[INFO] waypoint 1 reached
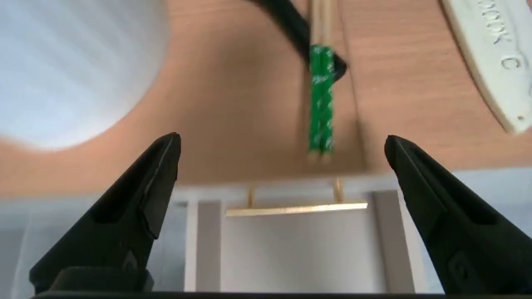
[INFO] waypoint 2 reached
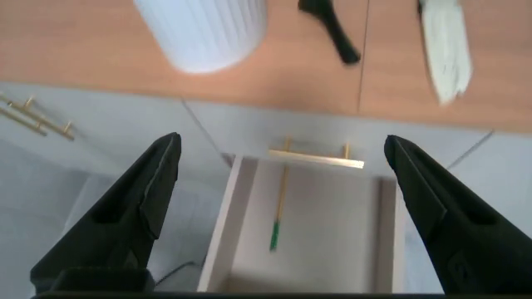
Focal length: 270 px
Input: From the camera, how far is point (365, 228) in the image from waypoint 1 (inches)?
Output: Approx. 20.8 in
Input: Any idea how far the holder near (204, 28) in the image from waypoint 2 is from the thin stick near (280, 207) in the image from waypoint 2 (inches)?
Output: Approx. 18.5 in
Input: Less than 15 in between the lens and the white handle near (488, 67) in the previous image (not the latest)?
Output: Yep
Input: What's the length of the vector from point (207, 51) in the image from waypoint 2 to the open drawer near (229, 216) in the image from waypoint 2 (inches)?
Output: Approx. 13.9 in
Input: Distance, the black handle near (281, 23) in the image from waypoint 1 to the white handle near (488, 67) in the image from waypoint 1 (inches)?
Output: Approx. 6.0 in
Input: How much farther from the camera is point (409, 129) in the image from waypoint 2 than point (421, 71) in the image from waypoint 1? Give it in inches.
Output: 4.2 in
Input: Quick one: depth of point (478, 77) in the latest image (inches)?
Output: Approx. 11.8 in
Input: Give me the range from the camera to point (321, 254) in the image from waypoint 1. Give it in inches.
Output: Approx. 20.9 in
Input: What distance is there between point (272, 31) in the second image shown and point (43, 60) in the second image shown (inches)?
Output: Approx. 15.3 in
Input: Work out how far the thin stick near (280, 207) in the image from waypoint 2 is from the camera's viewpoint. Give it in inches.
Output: Approx. 26.2 in
